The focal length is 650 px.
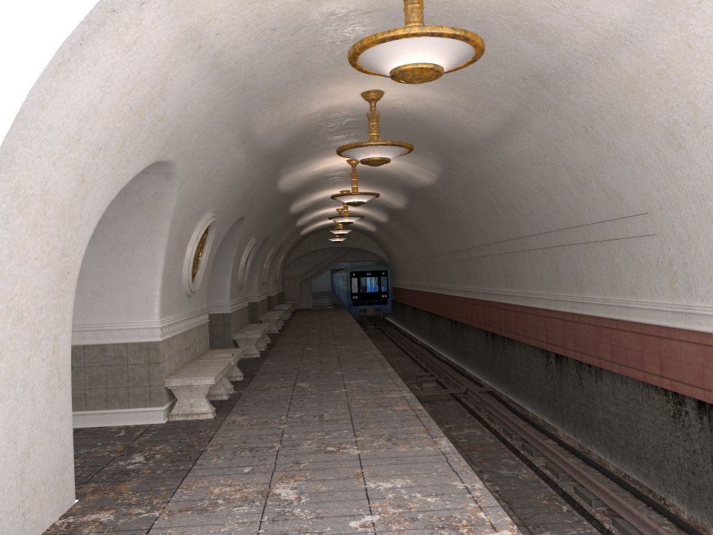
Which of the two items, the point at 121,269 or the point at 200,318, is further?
the point at 200,318

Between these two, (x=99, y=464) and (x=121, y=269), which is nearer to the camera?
(x=99, y=464)

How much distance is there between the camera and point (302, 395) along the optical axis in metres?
9.20

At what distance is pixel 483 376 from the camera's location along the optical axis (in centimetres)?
1543

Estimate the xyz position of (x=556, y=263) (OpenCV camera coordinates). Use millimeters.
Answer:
(3041, -61, 9862)

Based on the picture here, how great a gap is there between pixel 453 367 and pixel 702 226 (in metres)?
12.1

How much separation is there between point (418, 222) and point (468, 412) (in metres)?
7.48

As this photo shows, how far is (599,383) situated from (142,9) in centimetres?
748

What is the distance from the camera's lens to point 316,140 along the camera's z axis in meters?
10.7

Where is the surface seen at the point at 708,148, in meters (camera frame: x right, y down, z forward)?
(2.94, -0.99, 5.42)

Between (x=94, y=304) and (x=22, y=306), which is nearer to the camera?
(x=22, y=306)

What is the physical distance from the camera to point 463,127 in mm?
9297

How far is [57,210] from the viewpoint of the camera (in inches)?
175

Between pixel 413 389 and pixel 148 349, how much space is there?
9004 mm

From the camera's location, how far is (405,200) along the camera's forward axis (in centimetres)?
1738

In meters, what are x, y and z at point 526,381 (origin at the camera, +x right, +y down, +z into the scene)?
(3.17, 2.13, 12.16)

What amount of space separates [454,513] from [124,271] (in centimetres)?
501

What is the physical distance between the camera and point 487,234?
13.1m

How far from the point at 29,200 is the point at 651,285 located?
6.14m

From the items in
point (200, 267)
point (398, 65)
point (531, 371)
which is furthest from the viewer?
point (531, 371)

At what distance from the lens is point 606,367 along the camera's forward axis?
8440 millimetres

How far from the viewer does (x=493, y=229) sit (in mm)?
12523

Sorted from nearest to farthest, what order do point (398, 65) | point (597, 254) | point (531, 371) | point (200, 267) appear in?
point (398, 65) → point (597, 254) → point (200, 267) → point (531, 371)
